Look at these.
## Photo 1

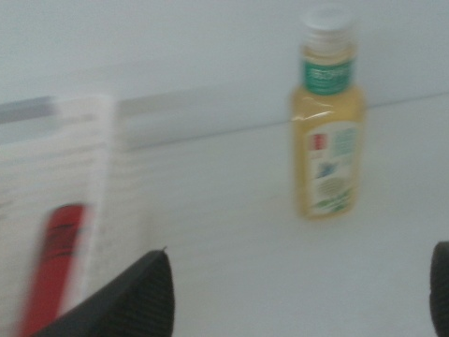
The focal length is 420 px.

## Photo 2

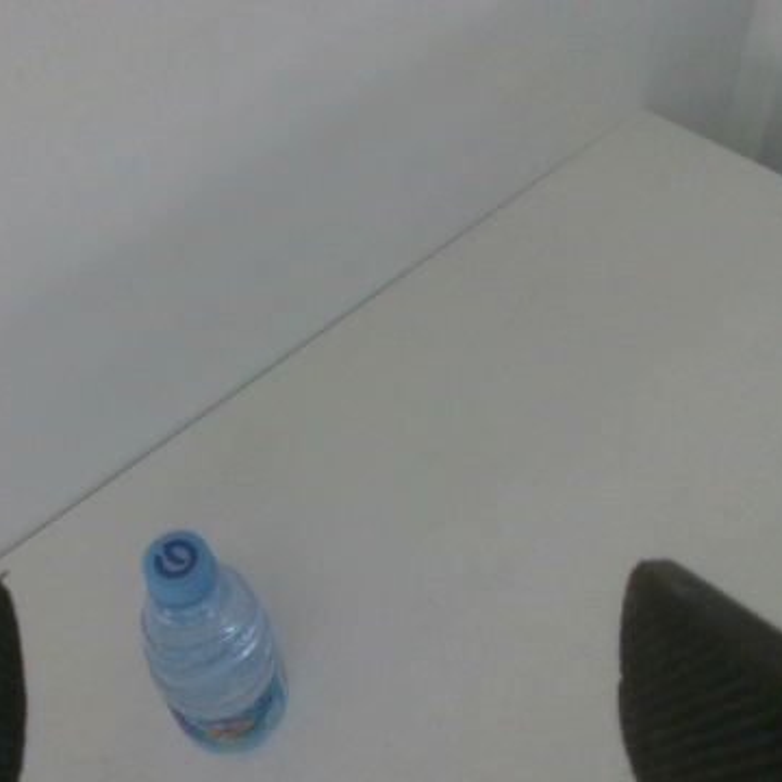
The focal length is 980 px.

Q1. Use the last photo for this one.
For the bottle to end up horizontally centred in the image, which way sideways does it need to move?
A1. right

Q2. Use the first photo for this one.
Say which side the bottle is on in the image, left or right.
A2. right

